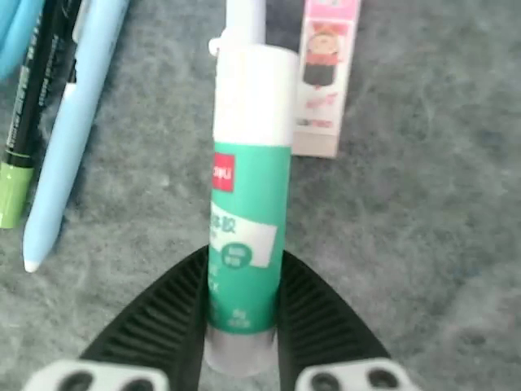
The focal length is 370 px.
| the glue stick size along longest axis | 9.5 centimeters |
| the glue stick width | 2.2 centimeters |
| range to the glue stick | 9.8 centimeters |
